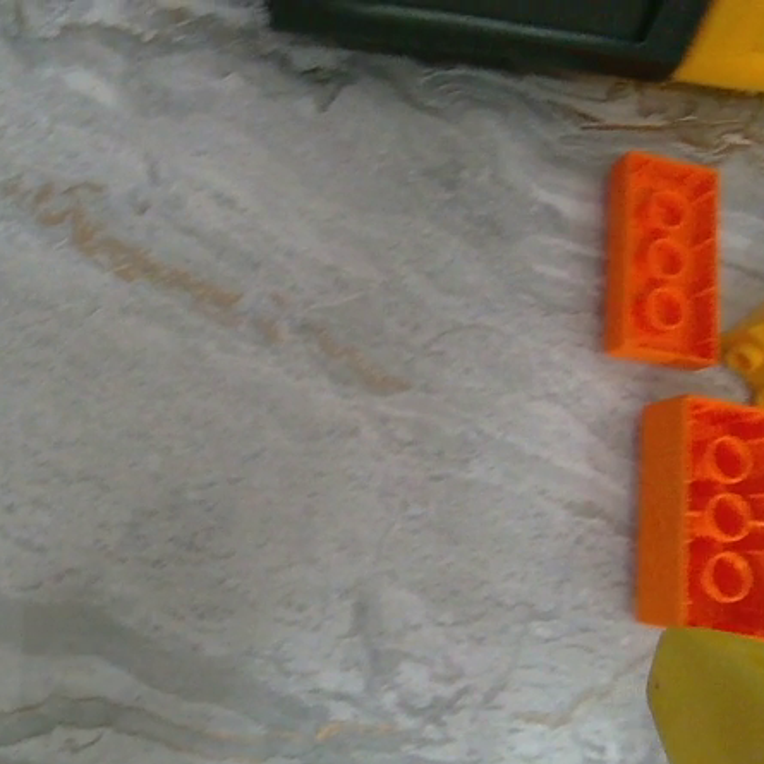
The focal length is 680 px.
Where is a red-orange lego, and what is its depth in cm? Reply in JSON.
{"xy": [663, 201], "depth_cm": 20.9}
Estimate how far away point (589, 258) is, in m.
0.21
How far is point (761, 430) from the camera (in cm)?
19.0
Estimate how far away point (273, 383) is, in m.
0.19
